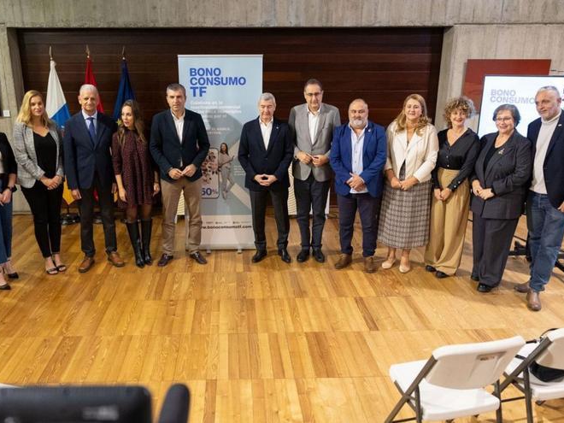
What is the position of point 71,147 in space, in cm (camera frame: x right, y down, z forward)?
(-198, -60, 440)

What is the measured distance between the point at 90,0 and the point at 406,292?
5.16 m

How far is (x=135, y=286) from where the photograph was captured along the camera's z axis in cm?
445

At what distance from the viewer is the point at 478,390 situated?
244cm

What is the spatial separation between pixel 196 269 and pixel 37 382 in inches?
80.9

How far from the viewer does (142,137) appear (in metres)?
4.53

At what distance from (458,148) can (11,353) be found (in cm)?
400

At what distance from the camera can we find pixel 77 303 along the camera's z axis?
13.4 ft

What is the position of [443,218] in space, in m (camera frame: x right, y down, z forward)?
(1.53, 0.07, 4.72)

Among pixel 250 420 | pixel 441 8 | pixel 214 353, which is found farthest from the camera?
pixel 441 8

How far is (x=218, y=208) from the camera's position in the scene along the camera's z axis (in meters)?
5.22

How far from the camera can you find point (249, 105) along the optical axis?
495cm

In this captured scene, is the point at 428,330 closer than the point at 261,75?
Yes

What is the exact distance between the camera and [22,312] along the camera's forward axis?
3.92m

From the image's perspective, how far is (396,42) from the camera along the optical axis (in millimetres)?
6693

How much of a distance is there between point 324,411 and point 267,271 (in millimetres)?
2109

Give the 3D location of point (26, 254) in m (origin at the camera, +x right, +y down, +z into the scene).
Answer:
(-2.84, 0.48, 5.19)

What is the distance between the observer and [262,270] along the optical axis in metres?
4.89

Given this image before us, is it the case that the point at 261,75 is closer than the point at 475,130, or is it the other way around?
the point at 261,75

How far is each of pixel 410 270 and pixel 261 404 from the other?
257 cm

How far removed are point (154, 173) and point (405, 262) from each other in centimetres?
267

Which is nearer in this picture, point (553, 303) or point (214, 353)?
point (214, 353)

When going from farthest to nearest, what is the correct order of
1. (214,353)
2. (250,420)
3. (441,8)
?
(441,8) → (214,353) → (250,420)
